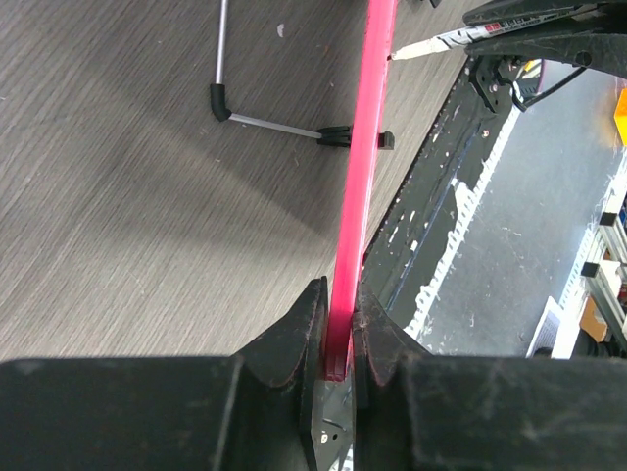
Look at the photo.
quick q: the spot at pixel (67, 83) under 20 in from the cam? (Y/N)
Y.
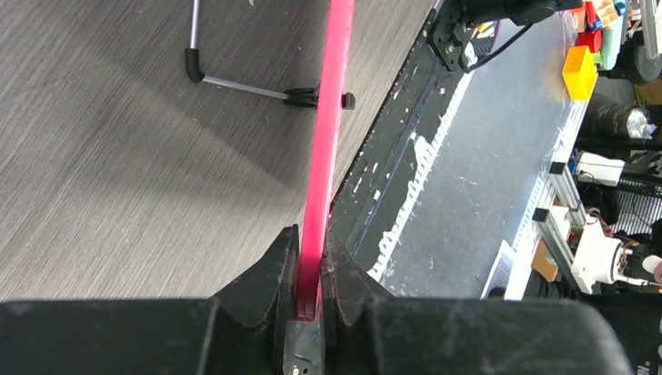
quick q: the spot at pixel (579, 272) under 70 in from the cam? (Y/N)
Y.
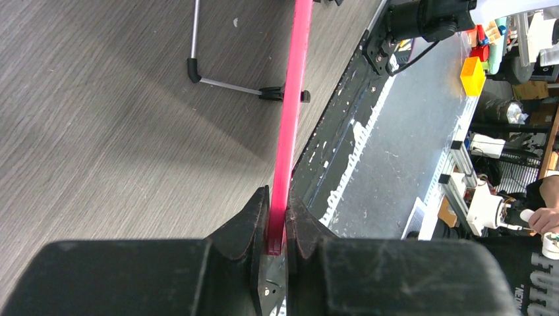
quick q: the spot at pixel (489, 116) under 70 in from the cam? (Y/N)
N.
